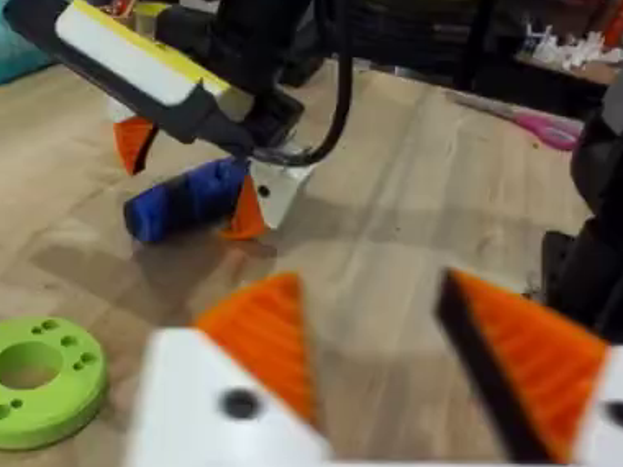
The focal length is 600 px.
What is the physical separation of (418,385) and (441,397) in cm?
1.6

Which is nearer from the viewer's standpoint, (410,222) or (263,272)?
(263,272)

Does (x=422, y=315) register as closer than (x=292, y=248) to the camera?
Yes

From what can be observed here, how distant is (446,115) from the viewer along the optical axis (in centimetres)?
87.4

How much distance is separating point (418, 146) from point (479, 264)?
0.243 m

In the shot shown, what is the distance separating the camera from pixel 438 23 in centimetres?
172.5

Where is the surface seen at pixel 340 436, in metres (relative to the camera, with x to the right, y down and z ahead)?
(0.017, 0.121, 0.358)

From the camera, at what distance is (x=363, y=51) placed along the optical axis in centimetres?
179.3

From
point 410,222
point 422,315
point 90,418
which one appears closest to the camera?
point 90,418

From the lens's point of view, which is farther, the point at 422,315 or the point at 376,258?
the point at 376,258

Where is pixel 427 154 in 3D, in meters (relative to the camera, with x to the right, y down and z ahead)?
(0.135, -0.093, 0.744)

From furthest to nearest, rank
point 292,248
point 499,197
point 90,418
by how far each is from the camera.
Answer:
point 499,197 → point 292,248 → point 90,418

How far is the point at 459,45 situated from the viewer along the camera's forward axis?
1.737 metres

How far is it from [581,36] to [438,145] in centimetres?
142.6

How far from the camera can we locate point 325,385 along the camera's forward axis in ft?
1.281

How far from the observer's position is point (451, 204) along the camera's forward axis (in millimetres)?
647

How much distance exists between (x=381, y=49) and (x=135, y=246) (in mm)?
1454

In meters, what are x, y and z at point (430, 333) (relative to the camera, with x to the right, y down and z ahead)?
(0.087, 0.075, 0.459)

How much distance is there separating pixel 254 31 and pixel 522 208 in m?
0.393

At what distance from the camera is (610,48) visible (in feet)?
6.571

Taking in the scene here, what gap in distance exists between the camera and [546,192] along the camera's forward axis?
28.14 inches

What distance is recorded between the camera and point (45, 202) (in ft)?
1.643

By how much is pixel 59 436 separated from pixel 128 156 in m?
0.272
